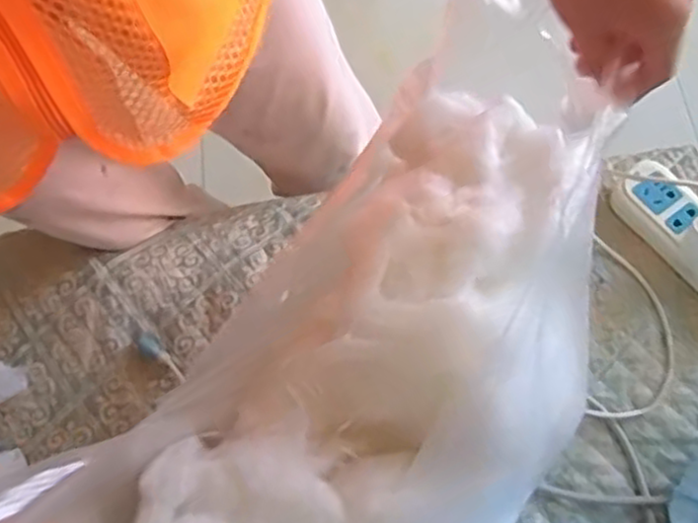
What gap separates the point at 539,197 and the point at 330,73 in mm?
282

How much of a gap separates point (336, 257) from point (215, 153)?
0.88m

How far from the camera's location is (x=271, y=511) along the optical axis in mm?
400

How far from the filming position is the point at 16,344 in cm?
68.2

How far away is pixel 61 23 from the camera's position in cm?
32.1

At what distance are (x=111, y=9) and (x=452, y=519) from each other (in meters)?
0.31

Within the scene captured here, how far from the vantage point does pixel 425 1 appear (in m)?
1.28

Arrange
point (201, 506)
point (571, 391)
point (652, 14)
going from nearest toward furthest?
1. point (652, 14)
2. point (201, 506)
3. point (571, 391)

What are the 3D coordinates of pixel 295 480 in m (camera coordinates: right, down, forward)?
(-0.028, 0.116, 0.404)

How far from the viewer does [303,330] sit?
440 millimetres

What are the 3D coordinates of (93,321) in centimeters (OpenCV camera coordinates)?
(-22.6, 5.1, 66.6)

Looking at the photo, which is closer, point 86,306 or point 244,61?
point 244,61

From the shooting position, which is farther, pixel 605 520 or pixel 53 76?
pixel 605 520

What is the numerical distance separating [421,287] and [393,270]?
0.059ft

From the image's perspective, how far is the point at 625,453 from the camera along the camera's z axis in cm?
59.0

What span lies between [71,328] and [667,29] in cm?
54.9

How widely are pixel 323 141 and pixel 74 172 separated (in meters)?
0.22

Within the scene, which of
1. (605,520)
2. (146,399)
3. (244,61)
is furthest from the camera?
(146,399)

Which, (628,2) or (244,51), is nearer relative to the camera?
(628,2)

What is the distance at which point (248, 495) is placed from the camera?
1.324ft

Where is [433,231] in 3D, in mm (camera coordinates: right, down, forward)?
(49, -18, 414)

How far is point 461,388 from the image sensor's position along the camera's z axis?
1.328 ft

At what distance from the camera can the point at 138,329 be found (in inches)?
25.97
